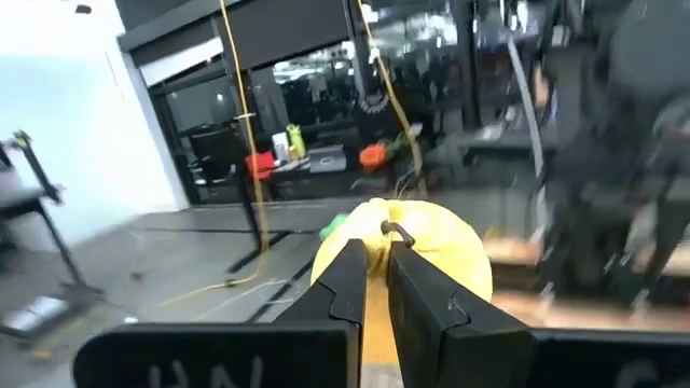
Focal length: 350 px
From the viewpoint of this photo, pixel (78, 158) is 3.57 m away.
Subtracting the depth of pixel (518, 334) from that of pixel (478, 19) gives 2.16 m.
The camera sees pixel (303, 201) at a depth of 3.83 m.
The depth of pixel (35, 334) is 2.33 m.
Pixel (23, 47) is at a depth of 3.12 m.
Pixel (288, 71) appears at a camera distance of 3.07 m.
